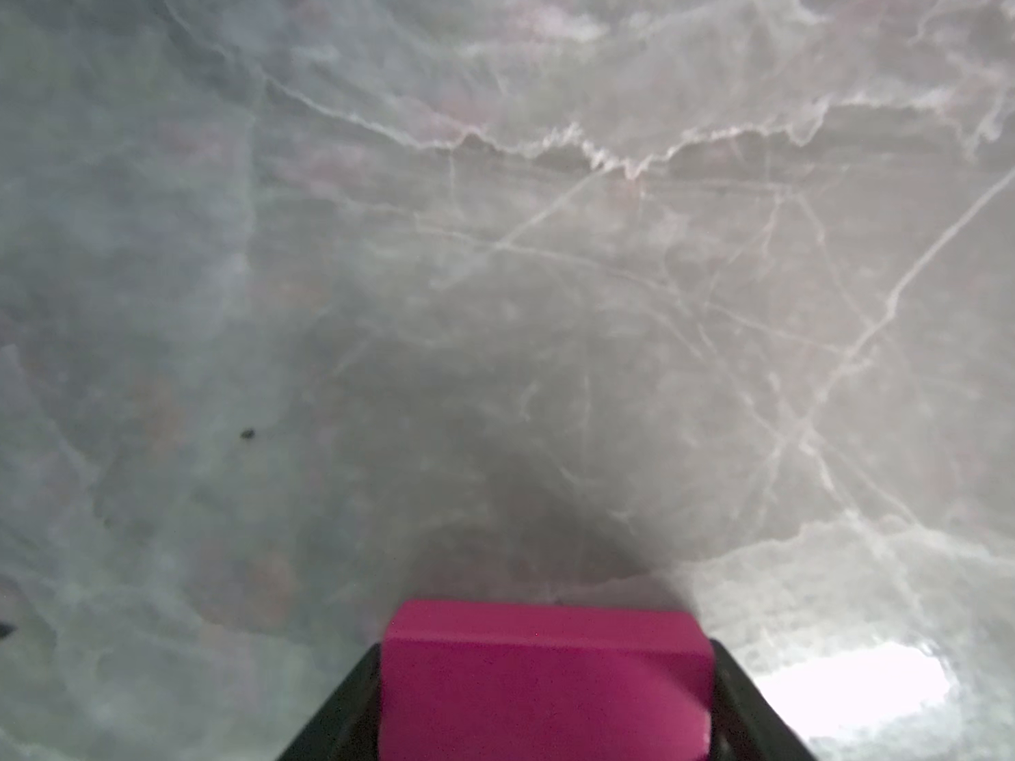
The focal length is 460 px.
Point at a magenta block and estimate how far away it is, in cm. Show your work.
Position in the image: (534, 701)
Edge pixels: (381, 694), (709, 710)
Size in the image = sqrt((709 - 381)^2 + (710 - 694)^2) = 328 px
Real size: about 5.8 cm
Depth = focal length * real size / size in the image = 460 * 5.8 / 328 = 8.1 cm
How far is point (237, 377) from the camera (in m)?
0.10
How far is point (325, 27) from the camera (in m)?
0.09
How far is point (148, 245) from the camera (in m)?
0.10
